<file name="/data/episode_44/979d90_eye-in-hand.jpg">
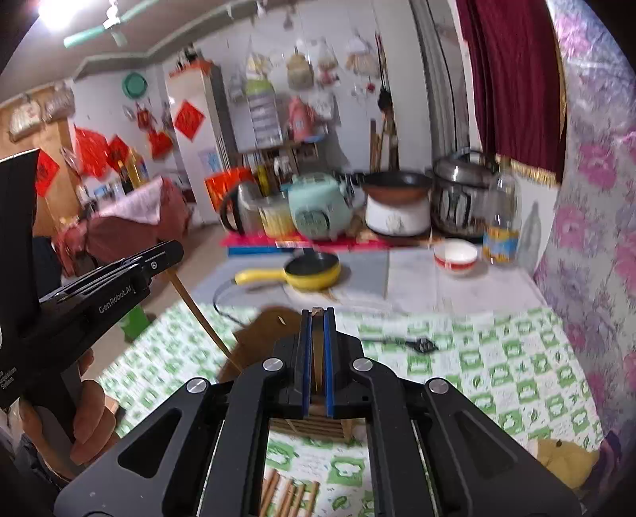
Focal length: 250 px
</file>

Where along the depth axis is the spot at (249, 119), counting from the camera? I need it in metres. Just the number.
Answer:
2.135
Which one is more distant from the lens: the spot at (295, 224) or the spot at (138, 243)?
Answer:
spot at (138, 243)
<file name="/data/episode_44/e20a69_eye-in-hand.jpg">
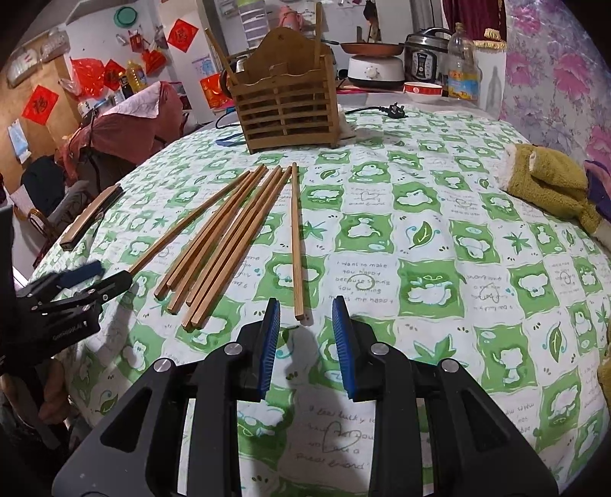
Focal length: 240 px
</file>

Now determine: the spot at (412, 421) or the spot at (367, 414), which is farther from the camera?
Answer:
spot at (367, 414)
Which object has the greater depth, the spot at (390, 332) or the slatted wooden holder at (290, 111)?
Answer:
slatted wooden holder at (290, 111)
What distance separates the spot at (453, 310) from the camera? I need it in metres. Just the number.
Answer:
0.116
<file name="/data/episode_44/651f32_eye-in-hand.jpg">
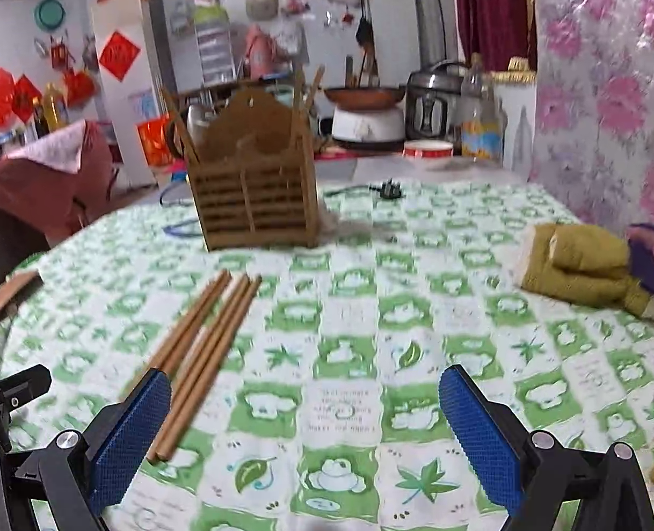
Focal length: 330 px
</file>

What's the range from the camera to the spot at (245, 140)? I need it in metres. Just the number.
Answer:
0.355
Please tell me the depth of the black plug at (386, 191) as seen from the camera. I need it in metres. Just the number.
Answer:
0.527
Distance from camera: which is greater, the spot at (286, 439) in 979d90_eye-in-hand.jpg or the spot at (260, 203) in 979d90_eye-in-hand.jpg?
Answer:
spot at (260, 203) in 979d90_eye-in-hand.jpg
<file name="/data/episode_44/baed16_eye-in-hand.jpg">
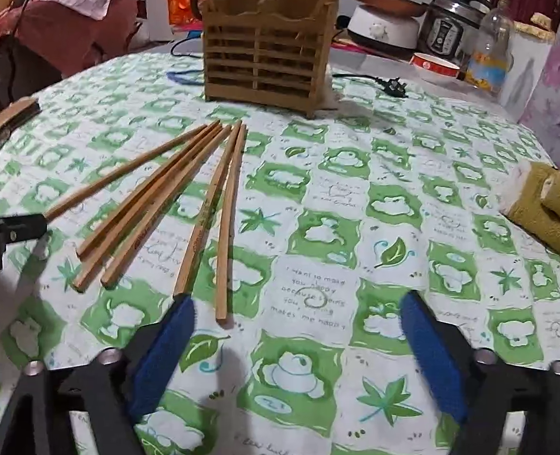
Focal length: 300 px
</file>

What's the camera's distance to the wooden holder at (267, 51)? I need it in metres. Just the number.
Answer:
0.287
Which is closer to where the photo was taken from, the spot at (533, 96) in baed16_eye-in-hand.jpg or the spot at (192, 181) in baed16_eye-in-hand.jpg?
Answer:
spot at (192, 181) in baed16_eye-in-hand.jpg
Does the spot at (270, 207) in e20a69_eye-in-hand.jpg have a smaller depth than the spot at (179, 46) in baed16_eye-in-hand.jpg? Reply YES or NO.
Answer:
YES.
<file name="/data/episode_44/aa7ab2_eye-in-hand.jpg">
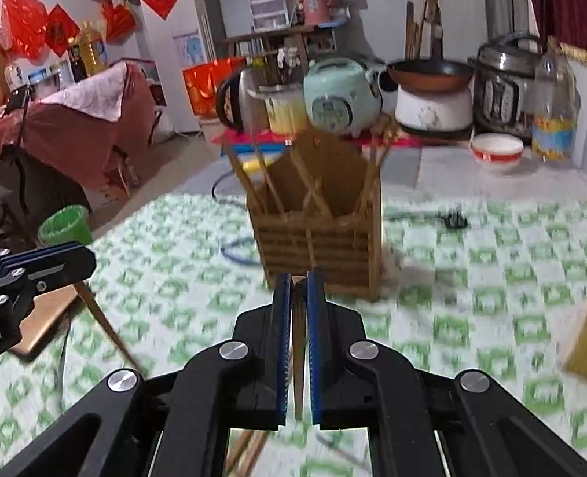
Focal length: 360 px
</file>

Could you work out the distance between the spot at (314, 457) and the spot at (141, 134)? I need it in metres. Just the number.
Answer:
2.175
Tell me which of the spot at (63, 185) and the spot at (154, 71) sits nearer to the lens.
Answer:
spot at (63, 185)
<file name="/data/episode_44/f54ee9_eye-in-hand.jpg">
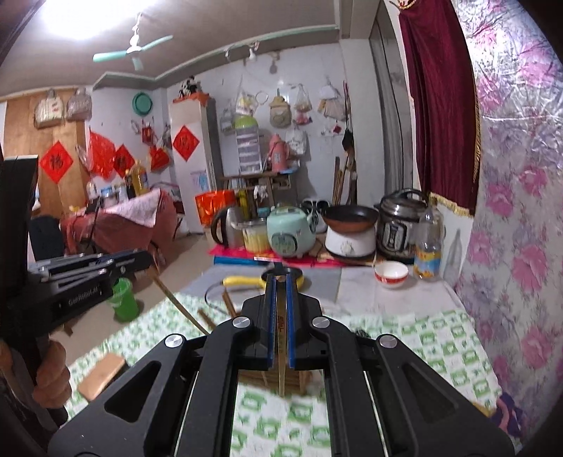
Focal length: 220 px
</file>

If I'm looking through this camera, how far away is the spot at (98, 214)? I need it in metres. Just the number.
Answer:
1.161
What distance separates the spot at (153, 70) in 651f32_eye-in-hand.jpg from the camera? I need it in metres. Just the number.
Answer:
1.932
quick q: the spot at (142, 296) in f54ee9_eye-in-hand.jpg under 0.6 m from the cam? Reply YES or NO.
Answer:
NO.
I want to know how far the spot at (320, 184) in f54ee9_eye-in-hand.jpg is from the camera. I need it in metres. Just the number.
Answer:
2.428
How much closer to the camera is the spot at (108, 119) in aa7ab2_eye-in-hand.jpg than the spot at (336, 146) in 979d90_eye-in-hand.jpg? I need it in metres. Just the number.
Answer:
0.517
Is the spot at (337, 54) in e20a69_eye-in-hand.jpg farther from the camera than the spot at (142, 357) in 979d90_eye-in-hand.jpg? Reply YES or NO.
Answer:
YES.
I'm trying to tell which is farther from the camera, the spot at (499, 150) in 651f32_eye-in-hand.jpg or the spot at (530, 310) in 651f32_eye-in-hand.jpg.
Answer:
spot at (499, 150) in 651f32_eye-in-hand.jpg
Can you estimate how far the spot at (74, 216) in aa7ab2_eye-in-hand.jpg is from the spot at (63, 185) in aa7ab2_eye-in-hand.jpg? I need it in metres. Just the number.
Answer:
0.663
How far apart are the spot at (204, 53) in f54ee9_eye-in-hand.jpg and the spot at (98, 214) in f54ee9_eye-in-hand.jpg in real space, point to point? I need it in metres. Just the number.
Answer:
2.007
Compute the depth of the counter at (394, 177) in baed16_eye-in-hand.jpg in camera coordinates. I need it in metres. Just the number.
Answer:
0.242
